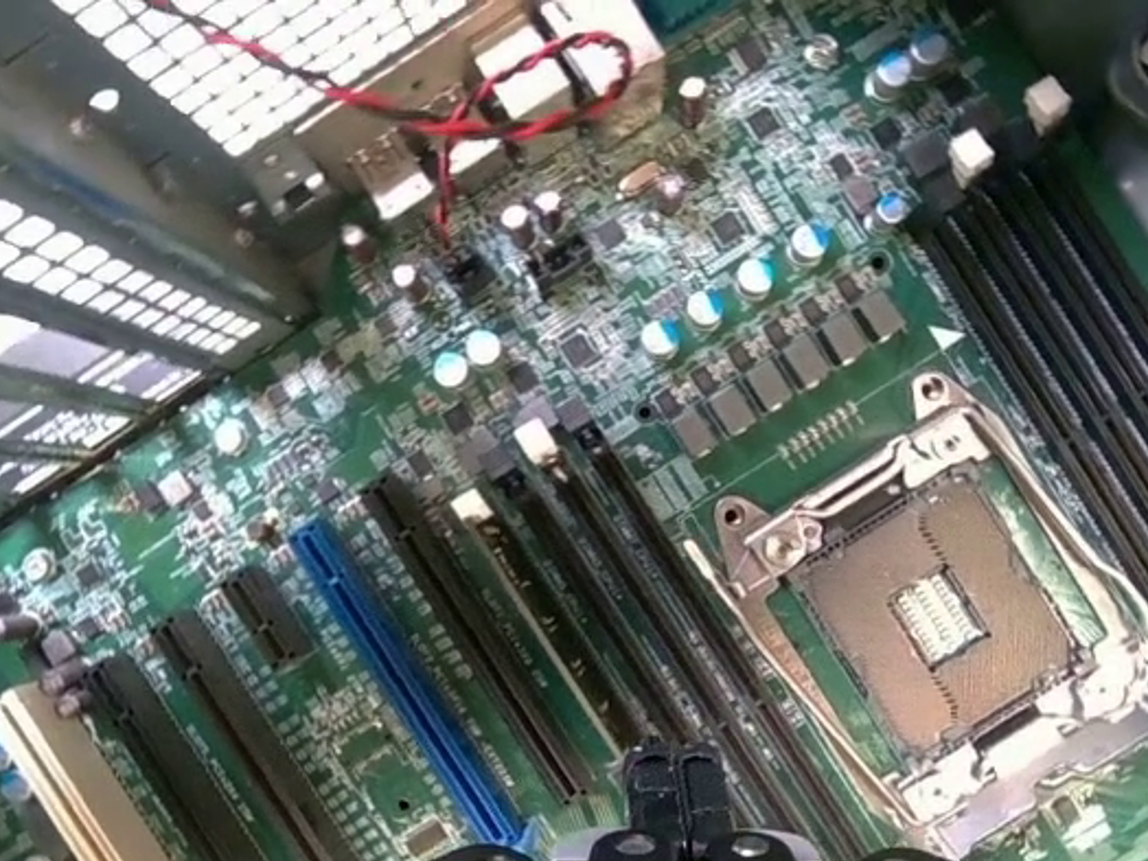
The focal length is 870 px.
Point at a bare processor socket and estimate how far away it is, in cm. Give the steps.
Location: (938, 623)
Edges: (840, 471), (1060, 774)
Size in pixels = sqrt((1060 - 840)^2 + (774 - 471)^2) = 374 px
True size ≈ 8.6 cm
Distance = focal length * true size / size in pixels = 870 * 8.6 / 374 = 20.0 cm
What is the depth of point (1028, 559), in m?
0.207
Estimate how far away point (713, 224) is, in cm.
20.7
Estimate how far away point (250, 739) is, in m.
0.206
